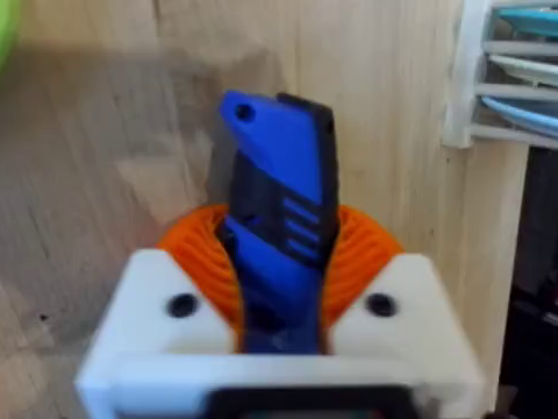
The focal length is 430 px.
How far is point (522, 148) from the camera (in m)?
0.365
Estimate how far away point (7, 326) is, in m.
0.156
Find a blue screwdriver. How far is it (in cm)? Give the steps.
Location: (278, 221)
Opposite edges: (223, 223), (337, 221)
Size in pixels = sqrt((337 - 223)^2 + (223 - 221)^2) = 114 px
Real size: about 4.7 cm
Depth = focal length * real size / size in pixels = 430 * 4.7 / 114 = 17.7 cm
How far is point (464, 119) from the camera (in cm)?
27.3
